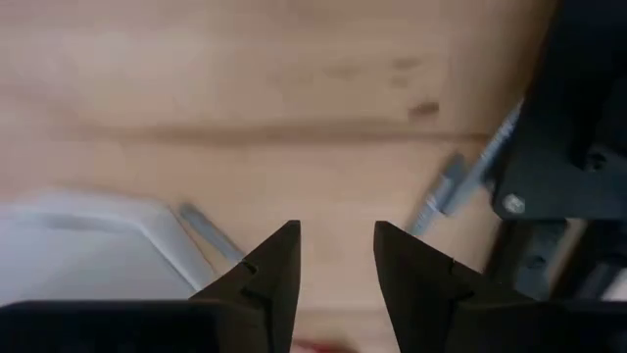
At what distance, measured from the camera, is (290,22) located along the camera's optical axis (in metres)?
0.137

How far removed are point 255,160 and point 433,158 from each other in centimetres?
9.5

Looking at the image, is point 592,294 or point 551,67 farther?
point 592,294

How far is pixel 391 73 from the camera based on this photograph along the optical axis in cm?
14.7

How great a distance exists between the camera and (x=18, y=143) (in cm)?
16.8

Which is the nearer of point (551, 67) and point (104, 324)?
point (104, 324)

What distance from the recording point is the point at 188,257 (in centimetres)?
18.9

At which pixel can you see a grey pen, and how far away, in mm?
(451,186), 173 mm

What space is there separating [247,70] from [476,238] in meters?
0.163

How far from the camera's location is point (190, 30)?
140mm

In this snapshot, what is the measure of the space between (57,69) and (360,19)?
14.2cm

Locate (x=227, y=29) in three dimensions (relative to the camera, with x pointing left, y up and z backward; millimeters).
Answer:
(36, 65, -139)

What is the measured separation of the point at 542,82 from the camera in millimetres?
129

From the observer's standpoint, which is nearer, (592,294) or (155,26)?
(155,26)

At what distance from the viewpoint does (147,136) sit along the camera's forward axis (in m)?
0.164

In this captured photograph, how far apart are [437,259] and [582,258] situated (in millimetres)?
184

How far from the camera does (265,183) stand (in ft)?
0.581

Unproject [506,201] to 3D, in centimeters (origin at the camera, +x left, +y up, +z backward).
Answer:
(-9.8, -1.2, -15.8)
